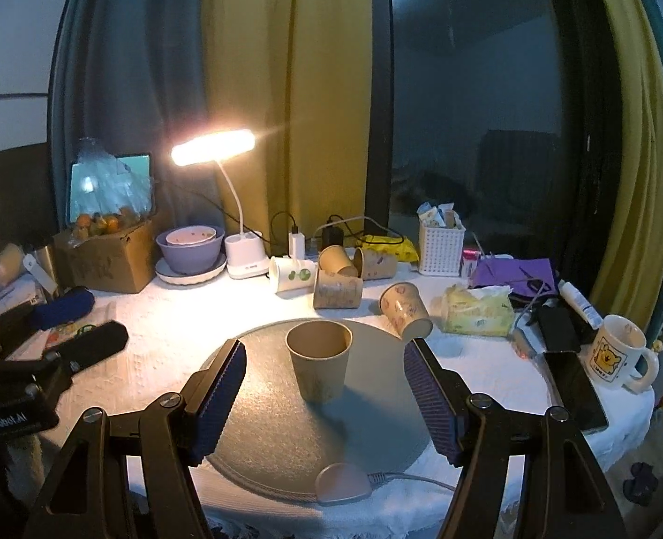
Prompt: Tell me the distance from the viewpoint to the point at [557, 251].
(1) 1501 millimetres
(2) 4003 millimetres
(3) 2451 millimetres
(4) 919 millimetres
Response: 4

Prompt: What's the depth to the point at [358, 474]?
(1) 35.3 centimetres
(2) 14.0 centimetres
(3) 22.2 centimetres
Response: 3

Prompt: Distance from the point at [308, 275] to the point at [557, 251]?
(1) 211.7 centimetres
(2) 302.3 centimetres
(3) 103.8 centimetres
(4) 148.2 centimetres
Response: 3

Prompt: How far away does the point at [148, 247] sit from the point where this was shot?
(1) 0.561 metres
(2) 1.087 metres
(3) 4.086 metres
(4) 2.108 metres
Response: 1

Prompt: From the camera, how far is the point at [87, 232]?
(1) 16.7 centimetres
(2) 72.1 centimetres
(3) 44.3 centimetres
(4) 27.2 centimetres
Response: 3

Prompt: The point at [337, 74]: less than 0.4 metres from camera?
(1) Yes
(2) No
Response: 2

